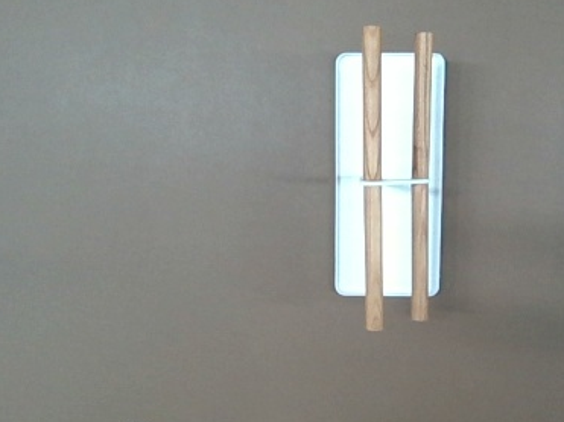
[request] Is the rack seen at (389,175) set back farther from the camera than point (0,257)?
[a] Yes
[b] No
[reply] b
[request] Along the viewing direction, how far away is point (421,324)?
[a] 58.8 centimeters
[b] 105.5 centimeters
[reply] a
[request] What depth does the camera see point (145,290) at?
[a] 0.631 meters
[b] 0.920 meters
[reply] a
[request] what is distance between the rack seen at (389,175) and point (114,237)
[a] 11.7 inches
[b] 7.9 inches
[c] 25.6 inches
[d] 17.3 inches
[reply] a
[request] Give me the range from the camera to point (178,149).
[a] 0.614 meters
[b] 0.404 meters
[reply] a
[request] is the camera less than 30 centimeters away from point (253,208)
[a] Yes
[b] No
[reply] b
